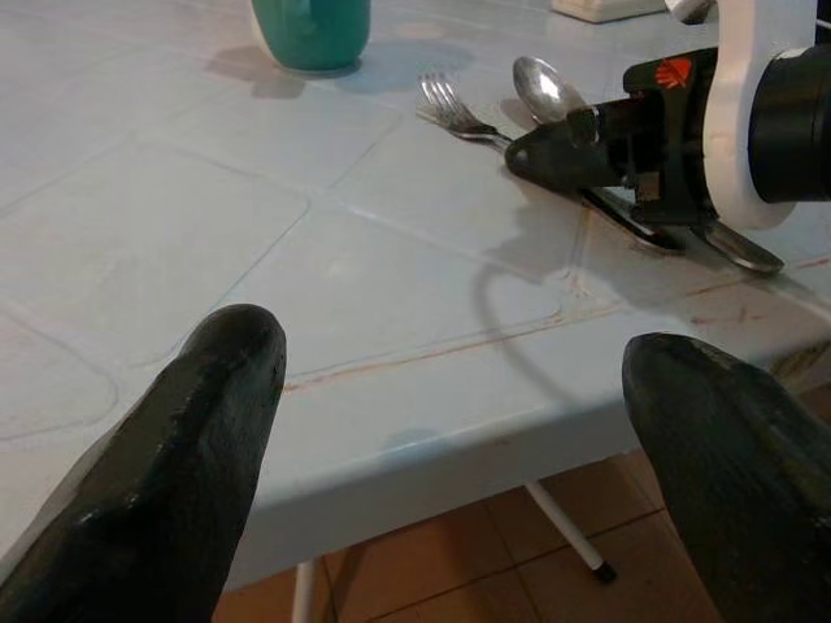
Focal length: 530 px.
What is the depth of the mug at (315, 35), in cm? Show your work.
Physical size ≈ 7.1 cm
Opposite edges: (256, 35), (368, 35)
Apparent size = 368 - 256 = 112 px
Depth = focal length * physical size / apparent size = 530 * 7.1 / 112 = 33.6 cm
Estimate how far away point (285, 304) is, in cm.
17.3
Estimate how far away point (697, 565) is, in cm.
7.5
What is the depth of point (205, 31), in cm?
40.5
